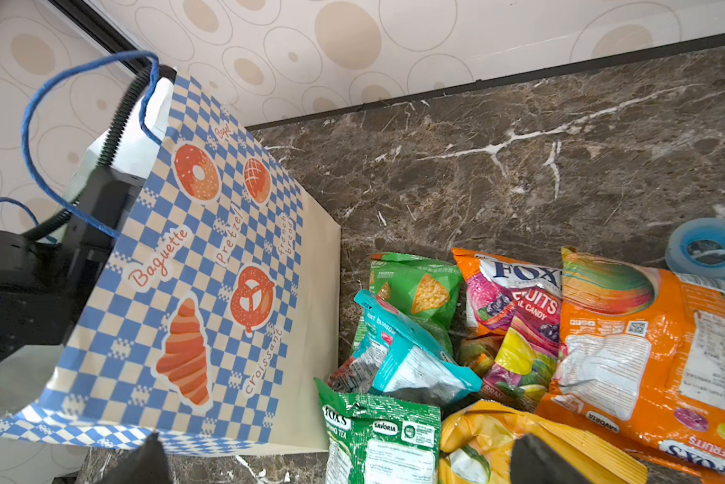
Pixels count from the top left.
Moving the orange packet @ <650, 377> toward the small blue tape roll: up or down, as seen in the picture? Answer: Up
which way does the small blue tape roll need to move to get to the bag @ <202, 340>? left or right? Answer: Left
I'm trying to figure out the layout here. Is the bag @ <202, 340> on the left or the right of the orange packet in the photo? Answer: Left
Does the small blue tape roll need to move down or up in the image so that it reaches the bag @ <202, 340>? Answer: Down
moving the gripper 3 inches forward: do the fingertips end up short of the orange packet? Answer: Yes
